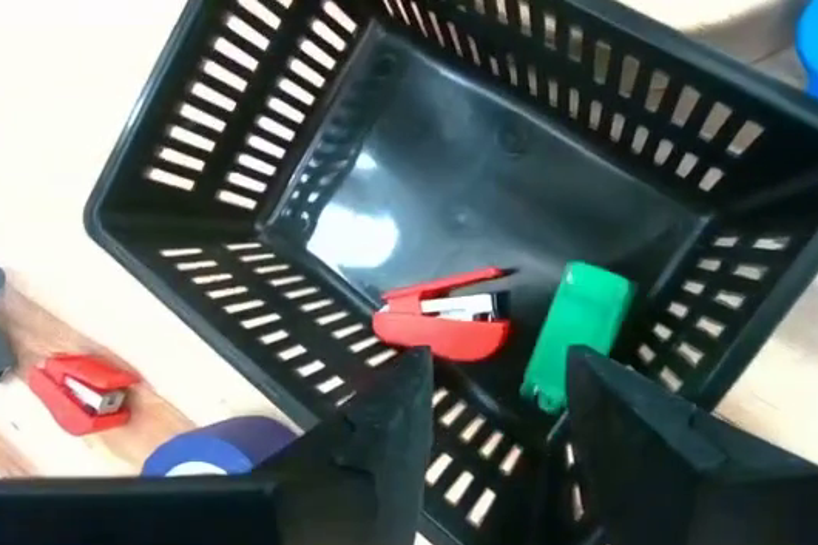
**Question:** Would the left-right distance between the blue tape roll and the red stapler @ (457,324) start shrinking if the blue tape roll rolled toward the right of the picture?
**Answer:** yes

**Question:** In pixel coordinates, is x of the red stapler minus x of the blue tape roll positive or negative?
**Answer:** positive

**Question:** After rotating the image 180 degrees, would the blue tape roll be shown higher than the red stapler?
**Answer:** yes

